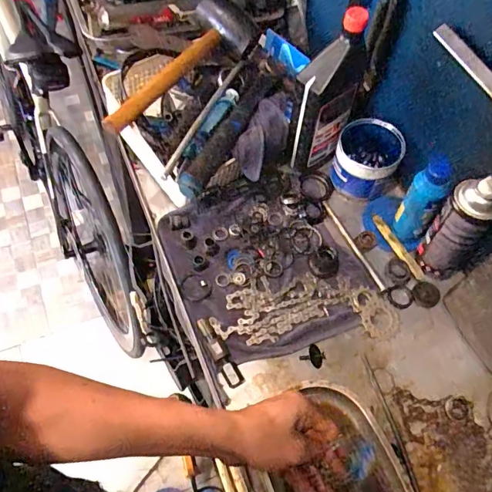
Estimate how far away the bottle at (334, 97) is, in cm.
66.7
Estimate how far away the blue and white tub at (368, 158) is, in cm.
72.2
